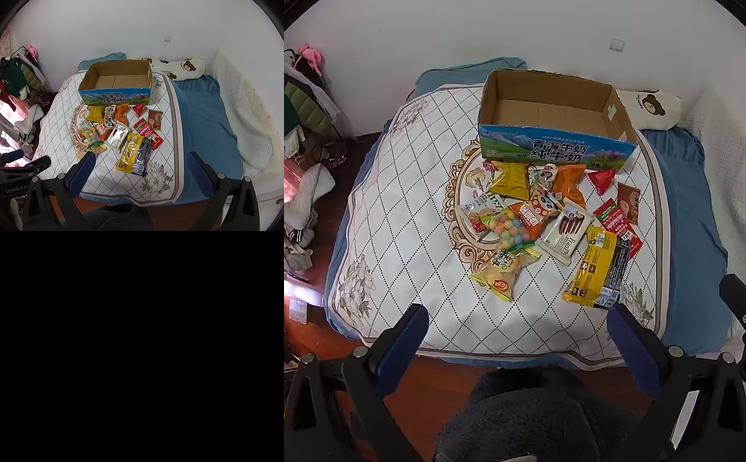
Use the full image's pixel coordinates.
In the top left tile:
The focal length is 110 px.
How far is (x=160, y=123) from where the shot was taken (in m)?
0.528

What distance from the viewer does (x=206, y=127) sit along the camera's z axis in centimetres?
93.1

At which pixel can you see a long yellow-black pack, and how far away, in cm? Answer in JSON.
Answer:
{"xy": [133, 155], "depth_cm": 42.9}

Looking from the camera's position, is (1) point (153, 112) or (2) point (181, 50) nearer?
(1) point (153, 112)

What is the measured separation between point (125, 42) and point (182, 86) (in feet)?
3.179

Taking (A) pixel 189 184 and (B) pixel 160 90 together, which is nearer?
(A) pixel 189 184

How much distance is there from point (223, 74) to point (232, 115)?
1.790 ft

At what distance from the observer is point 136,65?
611 mm

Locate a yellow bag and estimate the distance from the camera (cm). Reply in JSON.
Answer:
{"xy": [95, 113], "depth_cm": 49.8}

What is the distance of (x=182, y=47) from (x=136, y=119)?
1.326 meters

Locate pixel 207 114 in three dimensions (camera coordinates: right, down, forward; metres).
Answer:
(0.681, -0.055, 1.002)

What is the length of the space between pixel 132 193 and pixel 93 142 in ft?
0.929

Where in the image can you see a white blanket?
(248,115)

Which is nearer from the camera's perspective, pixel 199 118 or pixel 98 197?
pixel 98 197

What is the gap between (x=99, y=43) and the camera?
120.2 cm

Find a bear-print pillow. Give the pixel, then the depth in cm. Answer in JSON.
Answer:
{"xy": [179, 68], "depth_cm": 122.6}

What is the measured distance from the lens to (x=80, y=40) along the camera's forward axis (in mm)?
1094

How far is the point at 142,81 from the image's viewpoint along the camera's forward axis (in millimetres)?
652

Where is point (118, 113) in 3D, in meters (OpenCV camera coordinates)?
(-0.112, -0.032, 0.507)

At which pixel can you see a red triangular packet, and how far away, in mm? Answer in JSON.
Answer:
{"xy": [139, 109], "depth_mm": 523}

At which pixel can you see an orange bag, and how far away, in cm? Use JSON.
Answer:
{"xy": [121, 112], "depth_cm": 50.5}

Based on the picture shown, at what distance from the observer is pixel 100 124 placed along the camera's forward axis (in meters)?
0.473

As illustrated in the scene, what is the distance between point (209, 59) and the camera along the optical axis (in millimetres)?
1238
